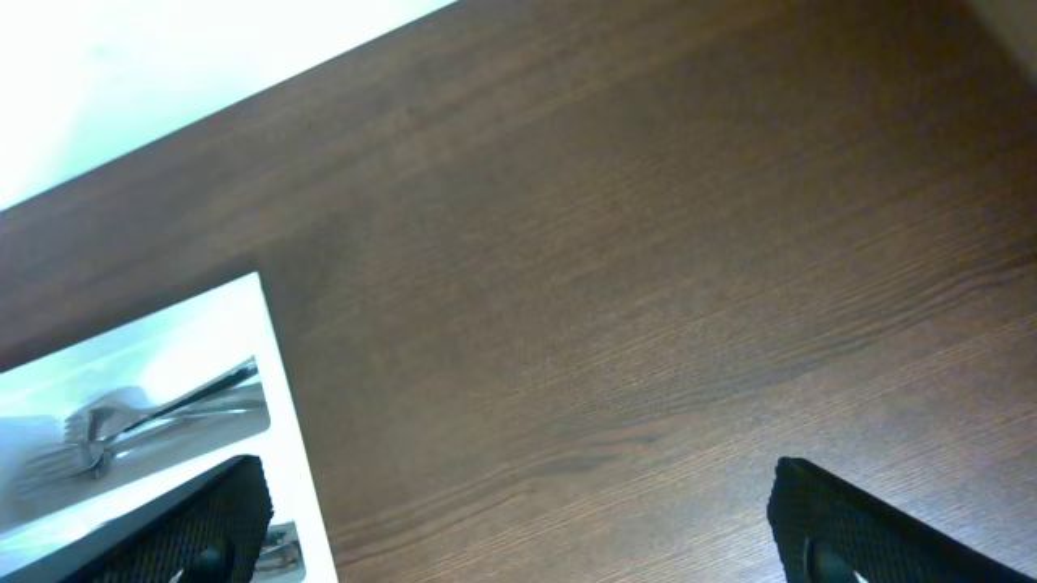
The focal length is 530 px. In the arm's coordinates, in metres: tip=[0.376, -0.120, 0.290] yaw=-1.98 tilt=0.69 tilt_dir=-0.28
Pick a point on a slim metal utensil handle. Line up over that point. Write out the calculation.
Slim metal utensil handle: pixel (211, 389)
Going straight down, the gripper lands at: (561, 442)
Error right in the picture: about -0.276 m
Error up in the picture: about 0.037 m
Picture right, in the arm's axes = (cos(yaw), sin(yaw)) = (cos(-1.98), sin(-1.98)) = (-0.398, -0.917)
Picture up, in the arm's axes = (-sin(yaw), cos(yaw)) = (0.917, -0.398)
Move = error right * picture right + error up * picture up = -0.276 * (-0.398, -0.917) + 0.037 * (0.917, -0.398) = (0.144, 0.238) m
Target = tip + move = (0.376, -0.120) + (0.144, 0.238) = (0.520, 0.118) m
Length of the move = sqrt(0.144^2 + 0.238^2) = 0.278 m
Lined up to begin with (within 0.02 m)? 0.278 >= 0.02, so no
